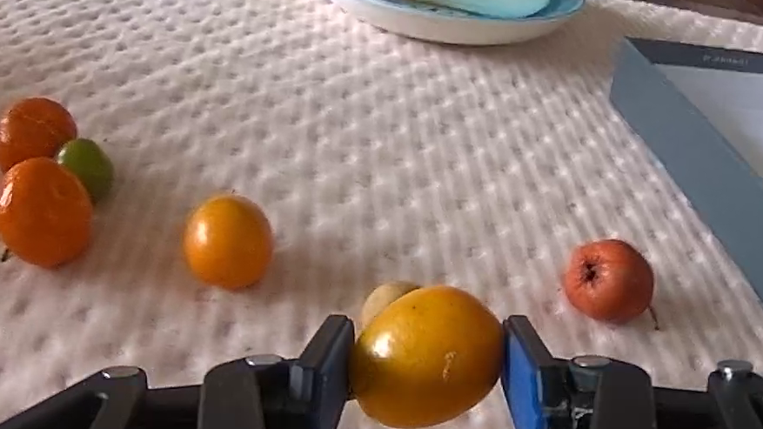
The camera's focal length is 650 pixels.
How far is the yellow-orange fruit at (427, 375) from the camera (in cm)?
14.8
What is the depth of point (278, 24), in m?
0.42
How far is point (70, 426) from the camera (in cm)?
7.9
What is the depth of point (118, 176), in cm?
26.3
